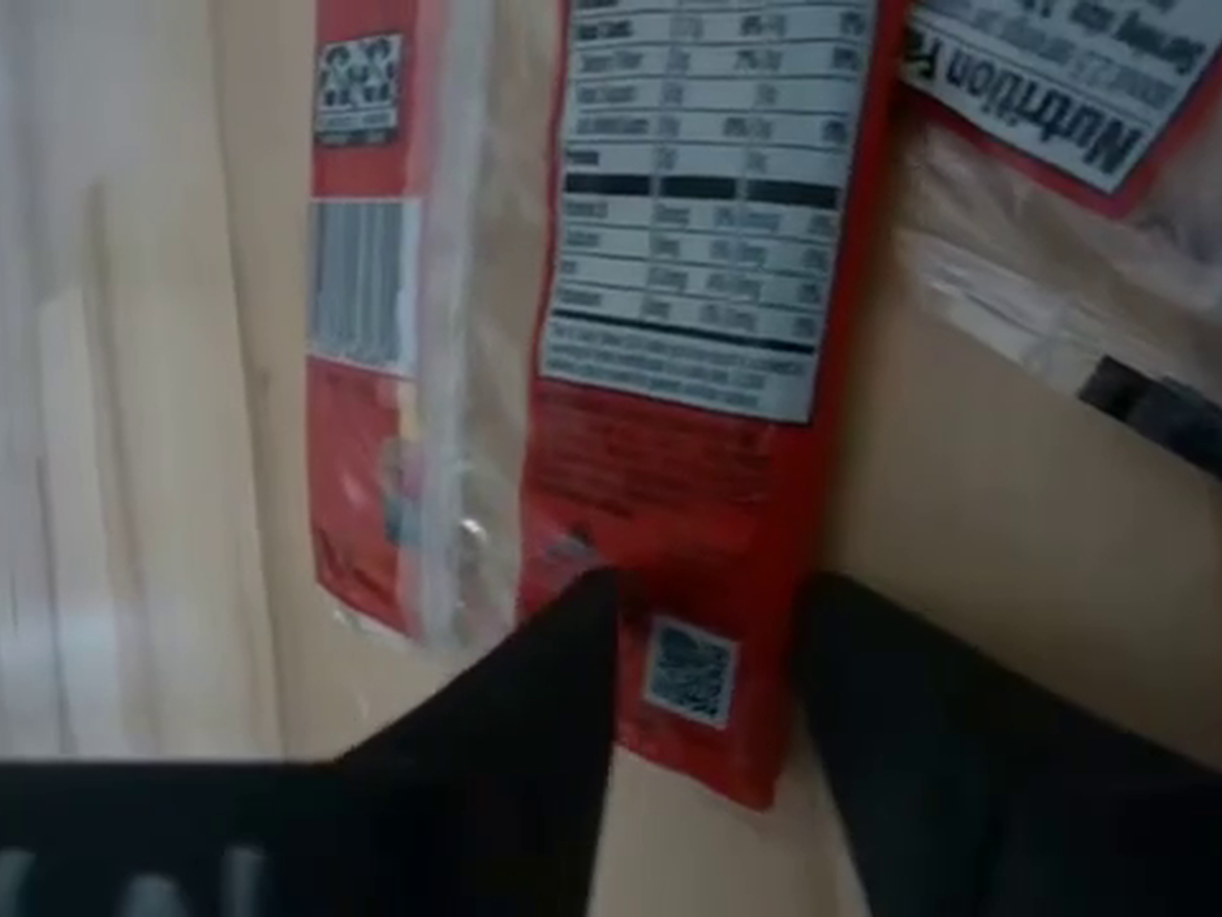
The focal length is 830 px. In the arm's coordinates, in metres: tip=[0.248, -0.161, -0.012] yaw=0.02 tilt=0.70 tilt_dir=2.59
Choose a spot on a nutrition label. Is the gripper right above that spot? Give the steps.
Nutrition label: at (716, 85)
Spot straight below the gripper: (720, 609)
Error right in the picture ≈ 0.009 m
Error up in the picture ≈ 0.062 m
Picture right, in the arm's axes = (cos(yaw), sin(yaw)) = (cos(0.02), sin(0.02)) = (1.000, 0.020)
Picture up, in the arm's axes = (-sin(yaw), cos(yaw)) = (-0.020, 1.000)
Move = error right × picture right + error up × picture up = 0.009 × (1.000, 0.020) + 0.062 × (-0.020, 1.000) = (0.008, 0.062) m
Goal = tip + move = (0.248, -0.161) + (0.008, 0.062) = (0.256, -0.099) m
Length of the move = √(0.008² + 0.062²) = 0.063 m
Lined up (within 0.02 m)? 0.063 ≥ 0.02, so no
